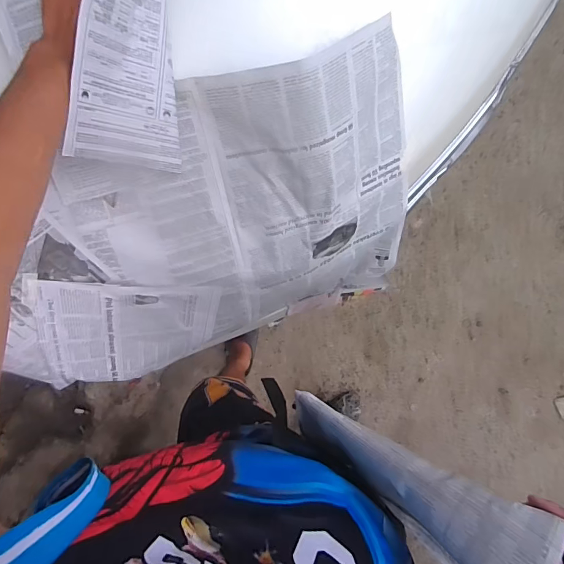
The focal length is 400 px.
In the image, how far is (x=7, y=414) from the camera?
50.42 inches

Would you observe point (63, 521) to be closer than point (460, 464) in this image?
Yes

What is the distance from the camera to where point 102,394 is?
1329mm

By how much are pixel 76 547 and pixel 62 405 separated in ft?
4.483

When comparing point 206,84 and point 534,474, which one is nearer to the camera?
point 206,84

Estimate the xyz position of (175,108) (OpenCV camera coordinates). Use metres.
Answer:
(-0.132, -0.216, 0.488)

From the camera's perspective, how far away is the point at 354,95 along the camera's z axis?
1.683ft

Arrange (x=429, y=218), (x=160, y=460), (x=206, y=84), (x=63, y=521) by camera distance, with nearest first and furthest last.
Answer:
(x=63, y=521) < (x=160, y=460) < (x=206, y=84) < (x=429, y=218)

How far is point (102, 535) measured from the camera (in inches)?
8.63

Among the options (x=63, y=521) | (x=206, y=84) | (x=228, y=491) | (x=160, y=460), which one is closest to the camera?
(x=63, y=521)

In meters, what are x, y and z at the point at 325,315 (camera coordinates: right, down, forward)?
(0.149, 0.114, 1.378)

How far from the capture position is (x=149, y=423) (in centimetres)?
137.8

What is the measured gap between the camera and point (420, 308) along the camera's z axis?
54.20 inches

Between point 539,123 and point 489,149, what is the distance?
0.163 metres

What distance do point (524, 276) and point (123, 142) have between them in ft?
4.577

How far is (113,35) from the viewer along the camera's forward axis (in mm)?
408

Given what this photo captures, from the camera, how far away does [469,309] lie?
55.12 inches

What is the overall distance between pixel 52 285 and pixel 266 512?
41.4cm

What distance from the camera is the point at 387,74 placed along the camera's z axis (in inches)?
21.32

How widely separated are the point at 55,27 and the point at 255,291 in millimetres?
416

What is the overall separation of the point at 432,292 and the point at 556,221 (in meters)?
0.471

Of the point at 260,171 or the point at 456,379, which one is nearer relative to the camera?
the point at 260,171

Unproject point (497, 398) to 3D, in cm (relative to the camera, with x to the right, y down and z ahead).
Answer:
(75.4, 40.9, 142.4)
